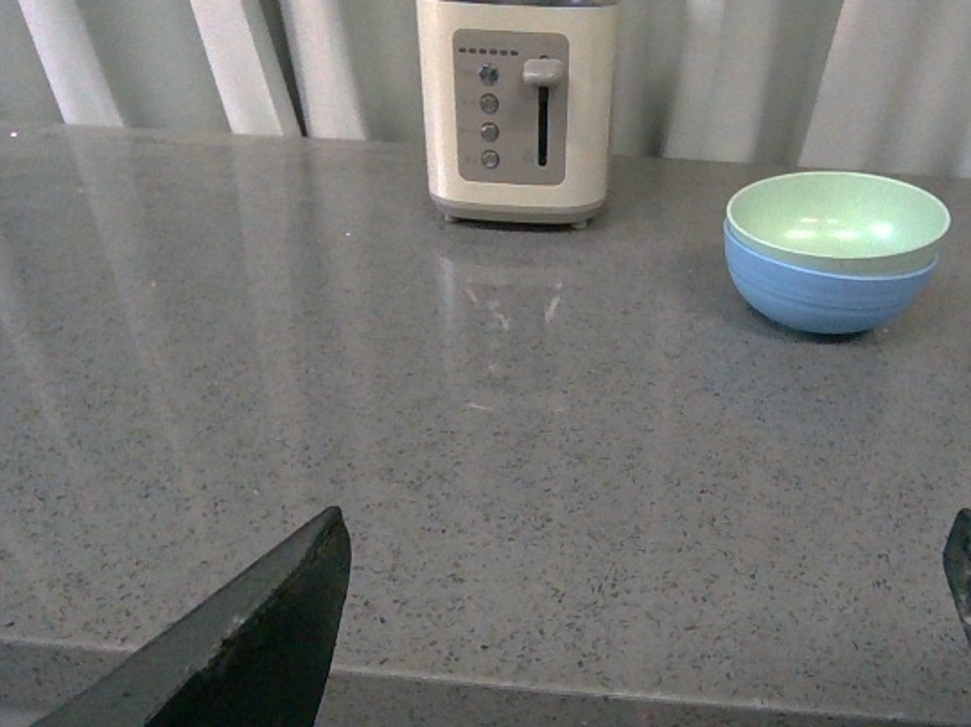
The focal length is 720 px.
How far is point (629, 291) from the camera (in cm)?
50.8
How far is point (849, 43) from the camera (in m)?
0.72
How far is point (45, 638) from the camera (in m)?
0.25
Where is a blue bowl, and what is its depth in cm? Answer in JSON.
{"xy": [808, 300], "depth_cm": 42.1}
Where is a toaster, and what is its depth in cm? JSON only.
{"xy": [516, 40], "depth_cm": 50.1}
